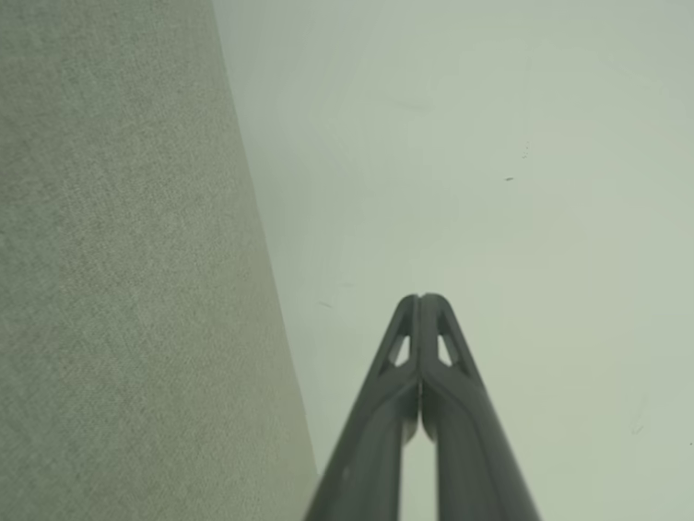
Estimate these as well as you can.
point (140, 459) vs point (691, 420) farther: Point (691, 420)
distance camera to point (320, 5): 43 centimetres
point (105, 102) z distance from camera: 18 centimetres
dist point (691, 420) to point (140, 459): 73 centimetres
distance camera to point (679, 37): 38 centimetres
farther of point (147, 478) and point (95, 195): Point (147, 478)
